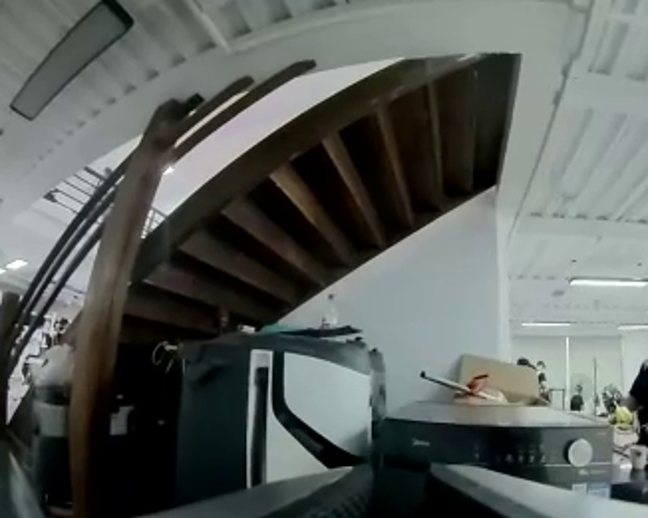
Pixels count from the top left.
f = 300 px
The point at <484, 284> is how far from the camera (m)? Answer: About 2.060 m from the camera.
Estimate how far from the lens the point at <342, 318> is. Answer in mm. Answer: Roughly 2329 mm.
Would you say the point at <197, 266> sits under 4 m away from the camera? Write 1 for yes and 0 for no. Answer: 1
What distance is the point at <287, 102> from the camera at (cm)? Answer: About 152.8 cm from the camera.
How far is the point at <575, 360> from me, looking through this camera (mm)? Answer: About 3614 mm from the camera.
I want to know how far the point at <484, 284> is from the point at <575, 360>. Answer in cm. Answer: Around 357.0 cm, point to point.
